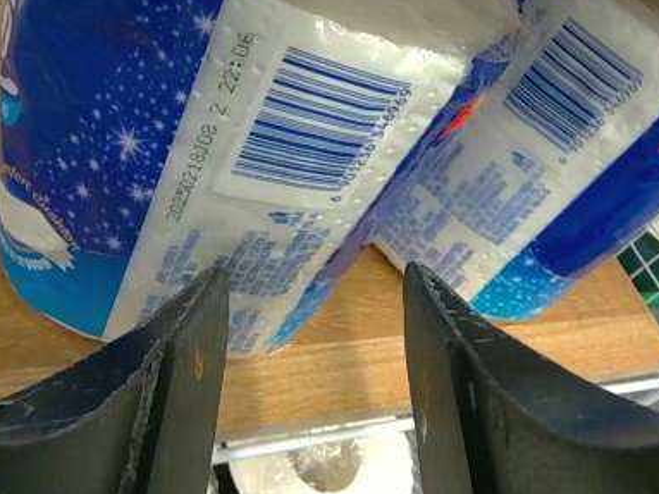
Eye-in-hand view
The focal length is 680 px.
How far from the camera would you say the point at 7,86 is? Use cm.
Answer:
13.3
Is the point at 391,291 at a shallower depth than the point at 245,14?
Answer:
no
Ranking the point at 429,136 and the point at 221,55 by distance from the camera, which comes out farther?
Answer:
point at 429,136
